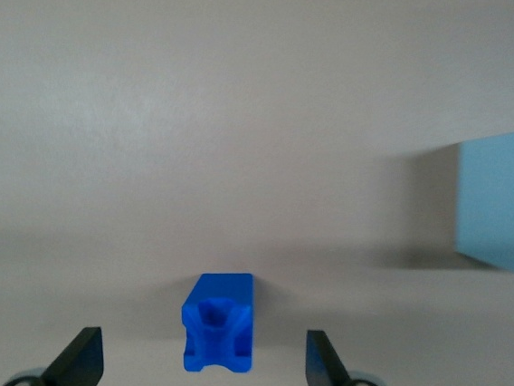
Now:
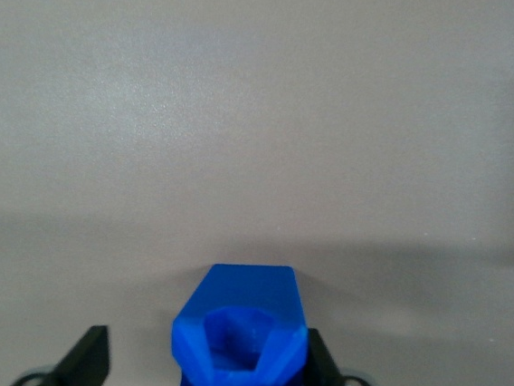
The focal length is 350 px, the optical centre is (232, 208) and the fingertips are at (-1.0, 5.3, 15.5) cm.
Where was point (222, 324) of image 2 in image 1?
[205, 307]
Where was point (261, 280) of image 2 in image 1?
[230, 282]
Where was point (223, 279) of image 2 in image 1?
[209, 282]
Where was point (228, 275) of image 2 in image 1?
[211, 280]
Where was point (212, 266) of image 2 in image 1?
[201, 275]
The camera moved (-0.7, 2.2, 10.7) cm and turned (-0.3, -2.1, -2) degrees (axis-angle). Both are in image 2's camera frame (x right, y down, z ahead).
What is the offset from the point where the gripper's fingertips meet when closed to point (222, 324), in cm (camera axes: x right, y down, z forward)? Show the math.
Match in image 1: (205, 307)
Lens distortion: small
With the camera's turn undone = (205, 307) rotated by (0.3, 2.1, 2) degrees = (215, 304)
Shift in y = 304 - 324 = -20 px
Pixels from centre = 304 - 208 = 96 px
Depth = (focal length × move down - pixels from centre × move ahead) / shift = (350 × 2.2 - 96 × 10.7) / (-20) = (770 - 1027.2) / (-20) = -257.2 / (-20) = 12.9 cm
Right of the camera = (x - centre x) × depth / focal length = (222 - 232) × 12.9 / 350 = -0.4 cm
Down from the camera = (y - centre y) × depth / focal length = (324 - 208) × 12.9 / 350 = 4.3 cm
From the fingertips = (right, down, depth) - fingertips = (-0.4, 4.3, 12.9) - (-1.0, 5.3, 15.5) = (0.6, -1.0, -2.6) cm
Is that point where the fingertips would close? maybe
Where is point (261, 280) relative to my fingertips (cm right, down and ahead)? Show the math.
Match in image 1: (230, 282)
Lens distortion: small
With the camera's turn undone = (230, 282) rotated by (0.3, 2.1, 2) degrees = (240, 280)
Shift in x = 240 - 261 = -21 px
Pixels from centre = 240 - 232 = 8 px
Depth = (focal length × move right - pixels from centre × move ahead) / shift = (350 × (-0.7) - 8 × 10.7) / (-21) = (-245 - 85.6) / (-21) = -330.6 / (-21) = 15.7 cm
Right of the camera = (x - centre x) × depth / focal length = (261 - 232) × 15.7 / 350 = 1.3 cm
Down from the camera = (y - centre y) × depth / focal length = (280 - 208) × 15.7 / 350 = 3.2 cm
From the fingertips = (right, down, depth) - fingertips = (1.3, 3.2, 15.7) - (-1.0, 5.3, 15.5) = (2.3, -2.1, 0.2) cm
Is that point where the fingertips would close? no
